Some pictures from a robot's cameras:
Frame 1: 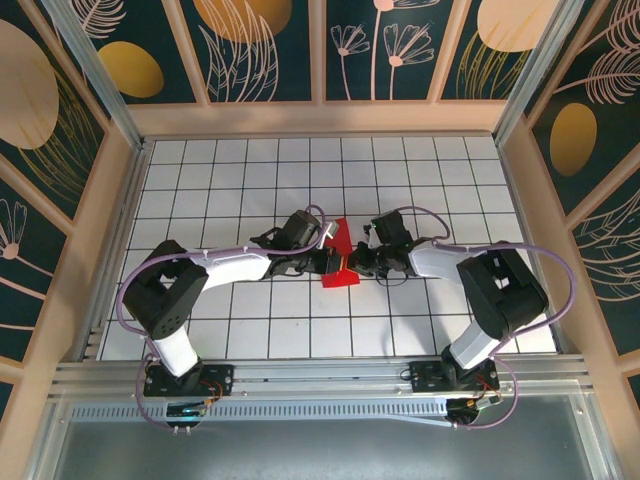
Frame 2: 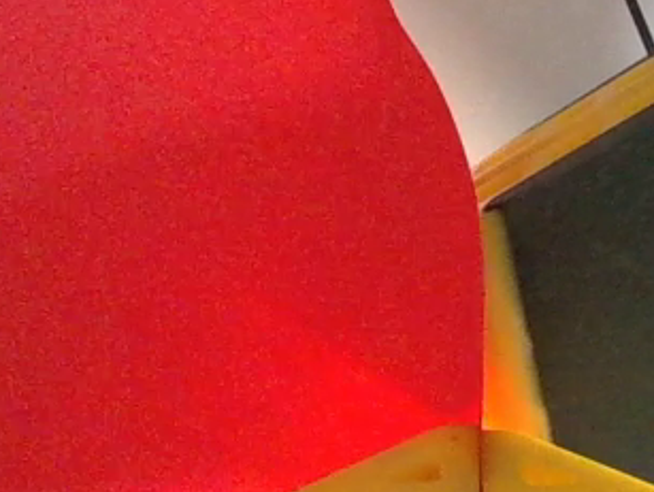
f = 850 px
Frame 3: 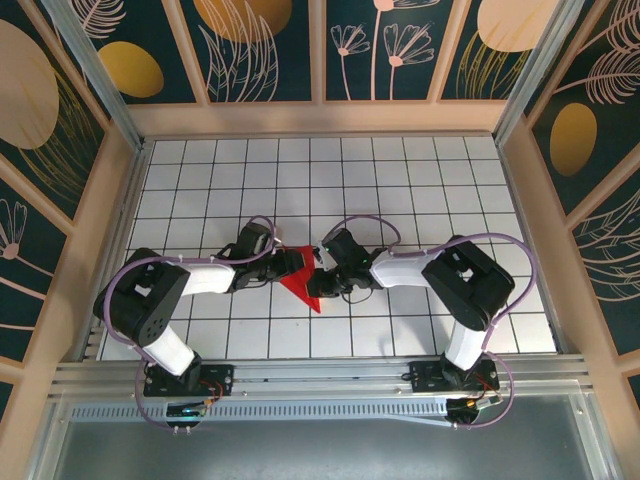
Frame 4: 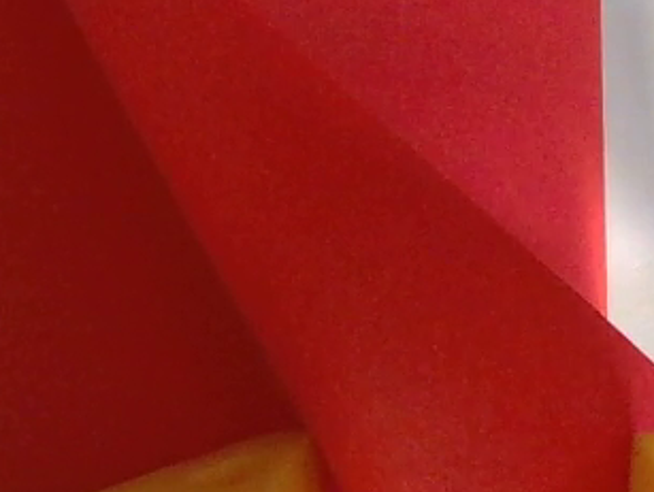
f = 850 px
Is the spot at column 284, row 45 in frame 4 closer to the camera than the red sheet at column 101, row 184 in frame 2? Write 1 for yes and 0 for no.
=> 1
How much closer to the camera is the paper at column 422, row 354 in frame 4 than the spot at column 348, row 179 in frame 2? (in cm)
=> 7.0 cm
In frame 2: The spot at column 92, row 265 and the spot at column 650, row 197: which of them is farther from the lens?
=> the spot at column 92, row 265
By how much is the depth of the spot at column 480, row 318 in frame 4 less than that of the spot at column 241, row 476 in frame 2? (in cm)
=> 6.0 cm
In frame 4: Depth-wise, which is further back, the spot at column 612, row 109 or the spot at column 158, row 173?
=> the spot at column 612, row 109
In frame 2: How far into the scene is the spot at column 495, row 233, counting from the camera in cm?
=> roughly 10.0 cm
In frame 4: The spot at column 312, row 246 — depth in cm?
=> roughly 8.0 cm
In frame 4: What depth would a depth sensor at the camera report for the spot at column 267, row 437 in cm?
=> roughly 9.2 cm
